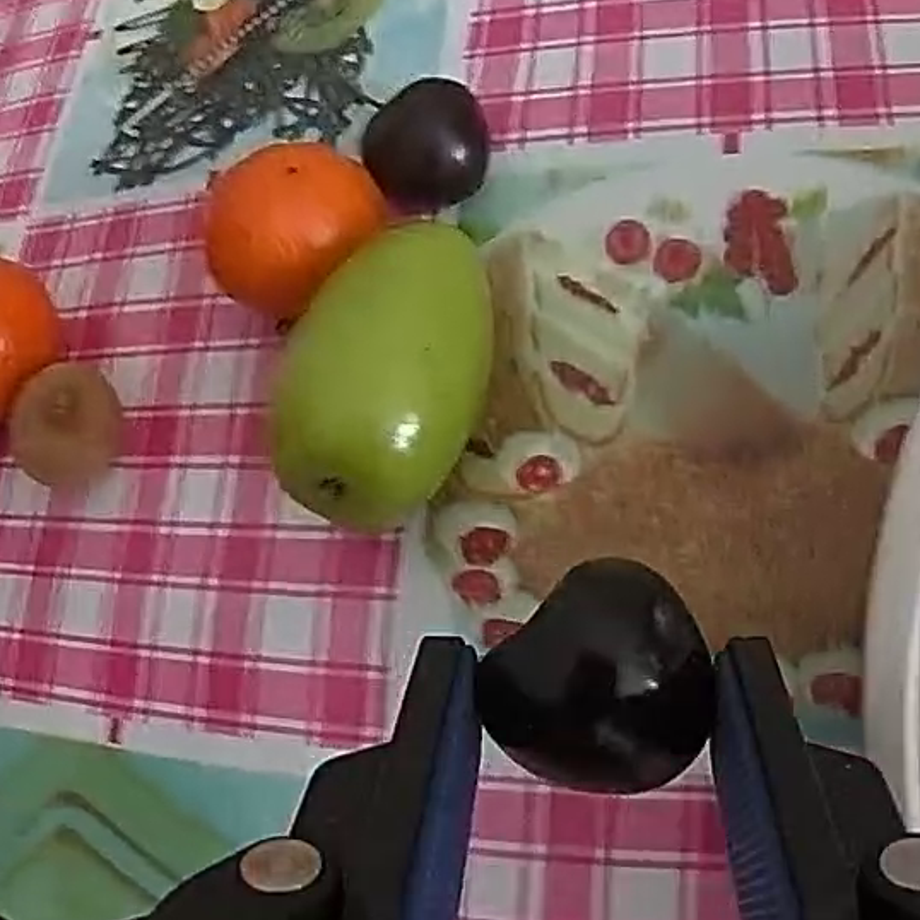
**A tight bounding box around the green fruit at (x=383, y=371) must grow to also include the brown fruit at (x=70, y=418). Which side edge has to be pushed outward, the right or left one?
Options: left | right**
left

**Which direction, left or right, is a sideways-moving arm going if it passes over the green fruit at (x=383, y=371) before the brown fruit at (x=70, y=418)?
Options: right | left**
left

